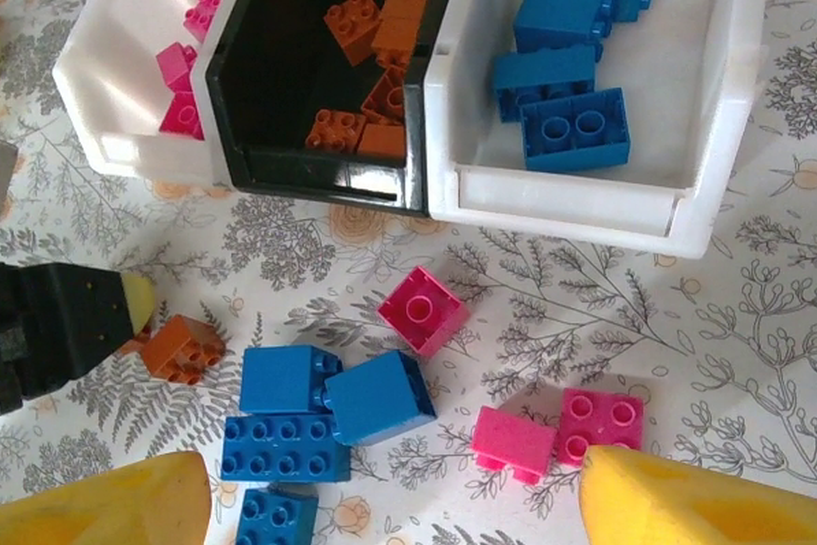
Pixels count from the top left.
Prompt: Which way would you flick the blue brick located at column 277, row 526, right or left from the camera's view, to widen its gap to the pink brick located at column 422, row 311?
Response: left

Prompt: Where, right or left, would the blue brick located at column 277, row 526 be in a top-bottom flipped copy of the picture?
Response: left

Prompt: After turning this image a quarter turn clockwise, is the pink brick located at column 422, row 311 above or below the orange-brown lego brick located at column 188, row 345?
Response: below

